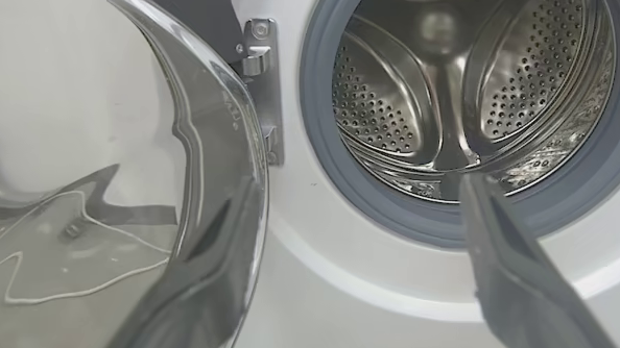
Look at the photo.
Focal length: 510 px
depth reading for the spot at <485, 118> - 850 mm.
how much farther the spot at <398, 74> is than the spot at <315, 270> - 292 mm.
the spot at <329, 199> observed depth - 529 mm.
